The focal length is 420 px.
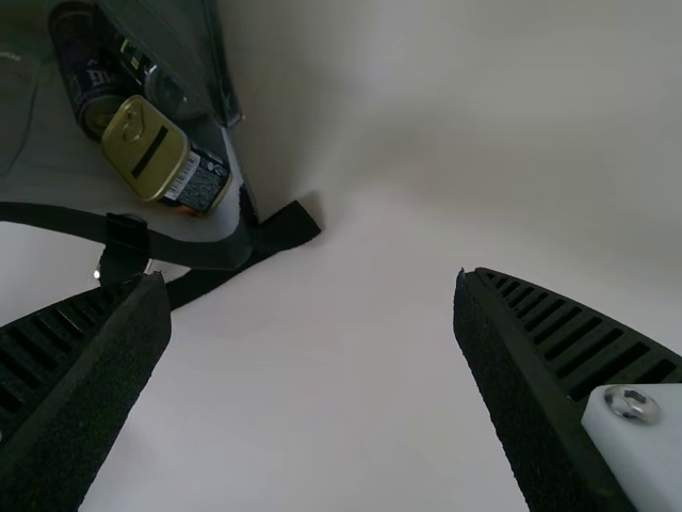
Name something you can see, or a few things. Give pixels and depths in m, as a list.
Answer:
- dark can (83, 62): 0.361 m

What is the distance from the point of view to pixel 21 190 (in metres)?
0.253

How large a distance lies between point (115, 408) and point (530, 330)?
0.288 ft

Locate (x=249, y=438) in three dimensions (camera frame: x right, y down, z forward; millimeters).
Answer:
(-59, 119, 270)

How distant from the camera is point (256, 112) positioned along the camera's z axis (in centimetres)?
32.2

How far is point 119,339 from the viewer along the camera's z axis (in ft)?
0.286

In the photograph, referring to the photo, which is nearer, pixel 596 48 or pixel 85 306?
pixel 85 306

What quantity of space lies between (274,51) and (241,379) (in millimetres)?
246

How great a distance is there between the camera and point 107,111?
0.350 m

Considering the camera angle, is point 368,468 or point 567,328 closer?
point 567,328

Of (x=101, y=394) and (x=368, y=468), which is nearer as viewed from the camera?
(x=101, y=394)

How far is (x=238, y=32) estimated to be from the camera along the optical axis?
349 mm

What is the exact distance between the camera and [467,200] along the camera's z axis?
0.232 metres

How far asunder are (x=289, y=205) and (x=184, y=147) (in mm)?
86

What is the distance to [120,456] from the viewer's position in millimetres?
322

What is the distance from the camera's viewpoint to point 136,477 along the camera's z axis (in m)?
0.310

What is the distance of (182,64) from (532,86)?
179 millimetres

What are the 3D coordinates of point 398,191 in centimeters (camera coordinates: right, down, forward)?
(3.4, -3.8, 25.3)
